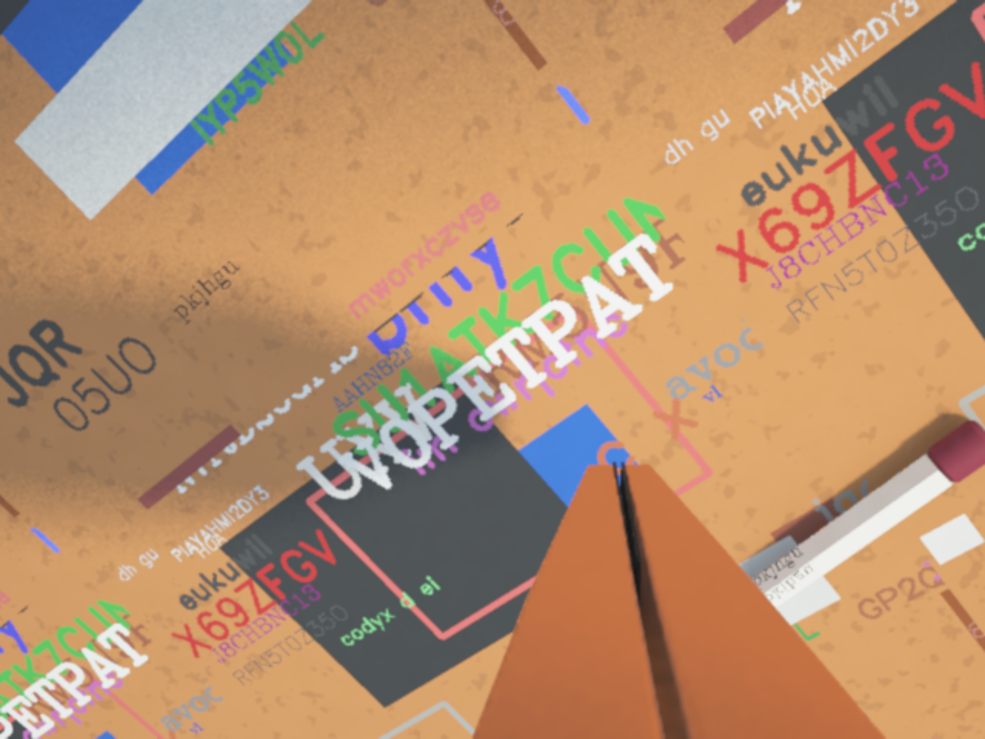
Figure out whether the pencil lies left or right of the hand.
right
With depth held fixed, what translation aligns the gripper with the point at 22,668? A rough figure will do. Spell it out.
fifteen centimetres to the left, then eight centimetres down
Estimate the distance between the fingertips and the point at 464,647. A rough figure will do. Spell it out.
eight centimetres
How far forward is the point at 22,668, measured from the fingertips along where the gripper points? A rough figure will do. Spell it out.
five centimetres
